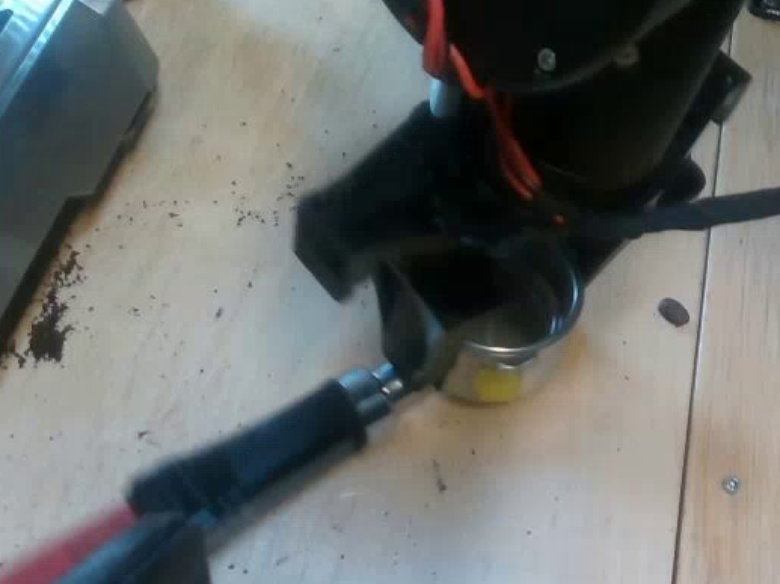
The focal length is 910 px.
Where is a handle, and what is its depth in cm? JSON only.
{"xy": [211, 480], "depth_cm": 27.8}
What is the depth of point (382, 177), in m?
0.224
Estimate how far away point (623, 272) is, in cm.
35.7
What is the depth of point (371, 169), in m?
0.225
